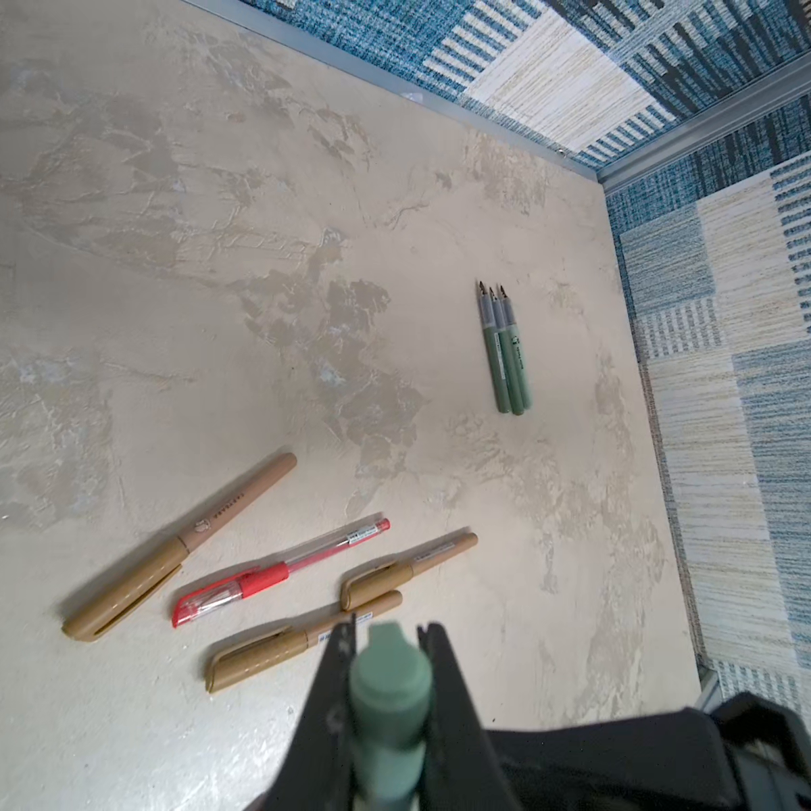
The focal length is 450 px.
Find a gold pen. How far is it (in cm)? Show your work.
Position in the image: (283, 643)
Opposite edges: (205, 676), (400, 593)
Size in the image = √((400 - 205)² + (676 - 593)²) = 212 px
Real size ≈ 13.4 cm
Depth = focal length · real size / size in the image = 450 · 13.4 / 212 = 28.4 cm
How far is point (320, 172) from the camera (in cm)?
35.5
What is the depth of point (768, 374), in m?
0.61
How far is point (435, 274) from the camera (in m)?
0.42
